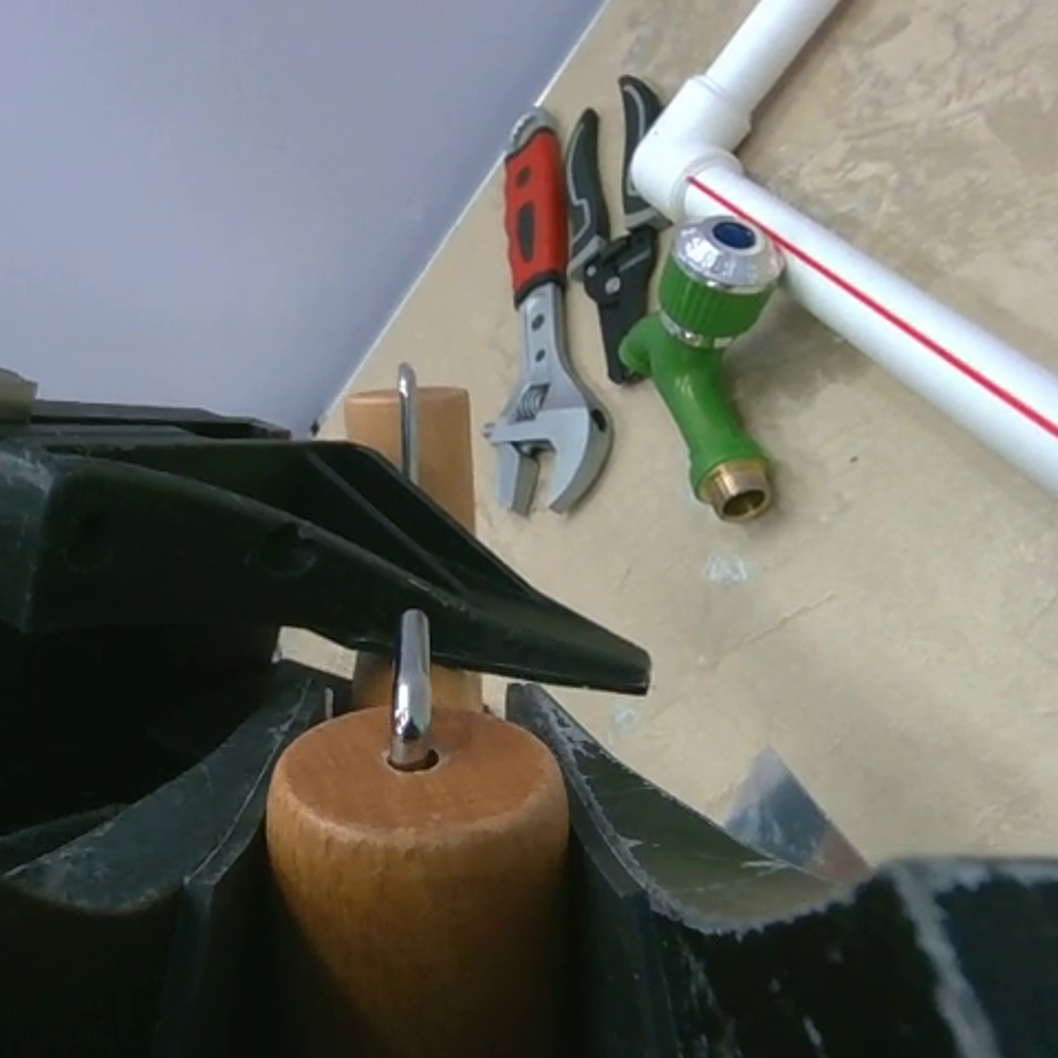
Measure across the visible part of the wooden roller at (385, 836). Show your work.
Physical size ~ 2.8 cm
Endpoints: (268, 838), (567, 833)
Size in pixels = sqrt((567 - 268)**2 + (838 - 833)**2) = 299 px
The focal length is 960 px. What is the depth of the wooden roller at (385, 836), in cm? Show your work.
Distance = focal length * physical size / size in pixels = 960 * 2.8 / 299 = 9.0 cm
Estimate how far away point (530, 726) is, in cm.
12.7
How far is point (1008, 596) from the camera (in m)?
0.265
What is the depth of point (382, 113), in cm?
59.3
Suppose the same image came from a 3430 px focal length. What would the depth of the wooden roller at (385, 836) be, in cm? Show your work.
Distance = focal length * physical size / size in pixels = 3430 * 2.8 / 299 = 32.1 cm
